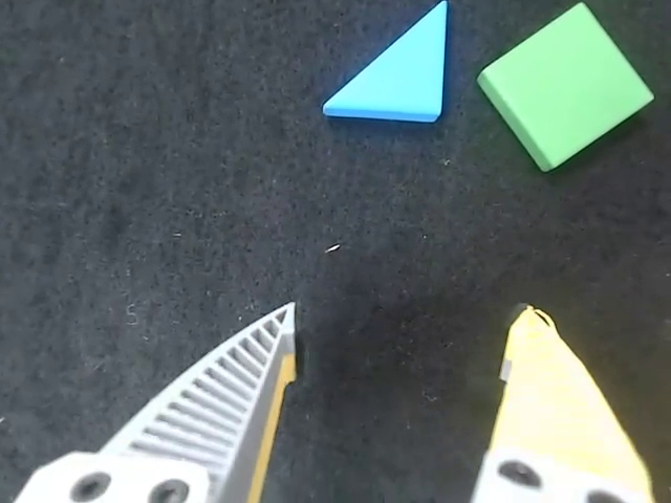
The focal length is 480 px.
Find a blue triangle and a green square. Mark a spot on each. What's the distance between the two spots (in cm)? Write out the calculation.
Blue triangle: pixel (399, 88), depth ~ 13.8 cm
Green square: pixel (564, 86), depth ~ 13.5 cm
Gap across the image ~ 4.6 cm
Depth gap = 13.8 - 13.5 = 0.3 cm
Distance = sqrt(gap across the image**2 + depth gap**2) = sqrt(4.6**2 + 0.3**2) = 4.6 cm
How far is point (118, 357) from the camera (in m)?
0.147
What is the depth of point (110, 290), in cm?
14.7
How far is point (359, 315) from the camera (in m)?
0.144
